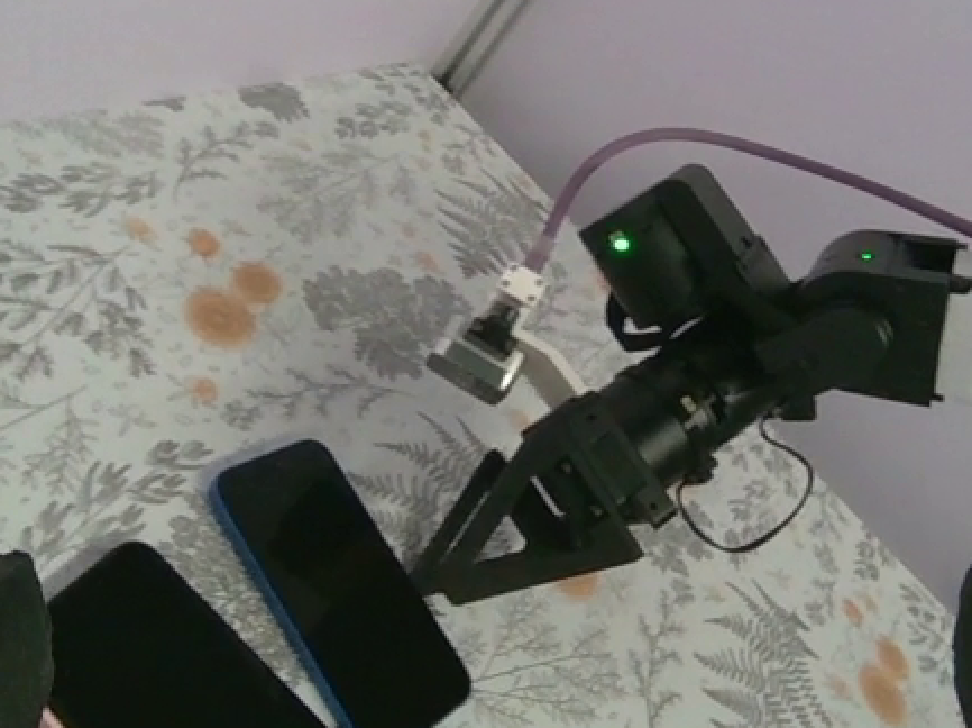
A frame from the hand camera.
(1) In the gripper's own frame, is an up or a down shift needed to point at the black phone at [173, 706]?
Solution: down
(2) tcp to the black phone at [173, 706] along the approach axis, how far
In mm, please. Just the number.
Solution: 190
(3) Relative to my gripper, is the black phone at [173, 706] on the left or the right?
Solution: left
